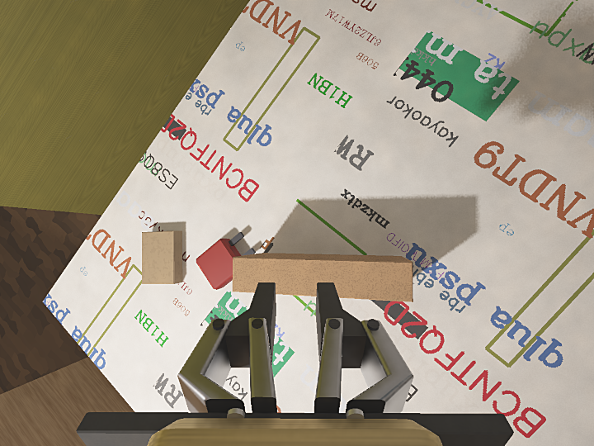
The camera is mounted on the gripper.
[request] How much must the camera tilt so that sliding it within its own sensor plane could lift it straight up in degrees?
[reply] 76
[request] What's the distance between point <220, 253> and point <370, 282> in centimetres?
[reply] 16.7
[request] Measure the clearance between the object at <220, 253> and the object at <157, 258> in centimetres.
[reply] 2.8
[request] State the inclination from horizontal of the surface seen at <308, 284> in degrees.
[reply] 0
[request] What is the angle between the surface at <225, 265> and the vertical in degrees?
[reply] 90
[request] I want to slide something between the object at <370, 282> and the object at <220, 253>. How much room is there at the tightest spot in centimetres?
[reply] 0.5
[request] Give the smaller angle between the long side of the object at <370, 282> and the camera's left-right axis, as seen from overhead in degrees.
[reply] 1
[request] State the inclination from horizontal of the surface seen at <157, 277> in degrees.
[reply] 0
